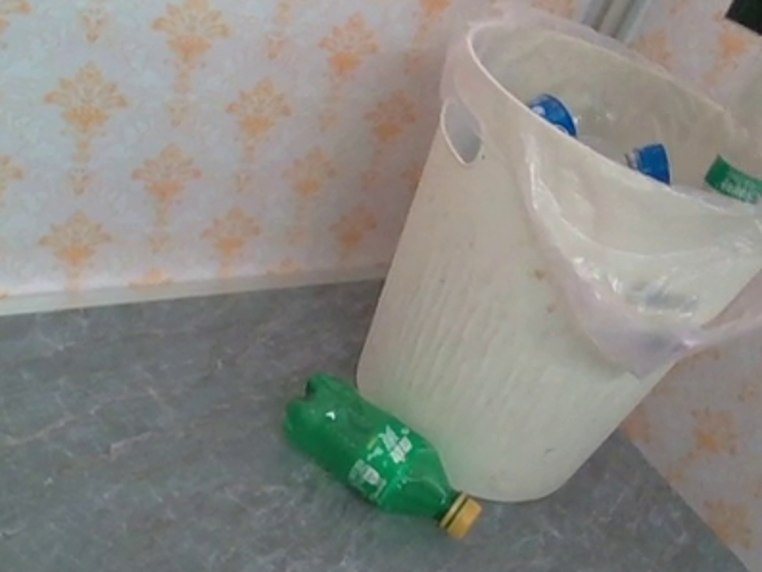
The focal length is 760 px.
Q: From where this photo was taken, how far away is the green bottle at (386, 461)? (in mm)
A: 542 mm
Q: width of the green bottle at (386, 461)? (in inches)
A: 2.4 in
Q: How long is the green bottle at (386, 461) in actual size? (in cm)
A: 15.6 cm
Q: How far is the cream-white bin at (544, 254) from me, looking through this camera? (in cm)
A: 45.3 cm
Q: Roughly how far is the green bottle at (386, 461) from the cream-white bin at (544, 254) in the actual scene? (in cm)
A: 18.6 cm
